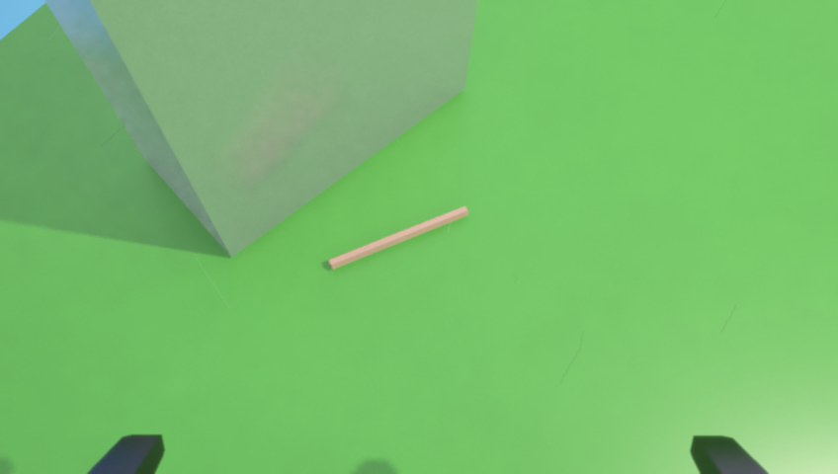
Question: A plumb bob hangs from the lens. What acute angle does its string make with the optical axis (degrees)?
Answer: 28°

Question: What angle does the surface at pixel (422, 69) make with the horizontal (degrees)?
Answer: 90°

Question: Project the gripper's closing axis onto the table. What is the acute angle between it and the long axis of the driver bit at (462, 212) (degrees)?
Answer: 25°

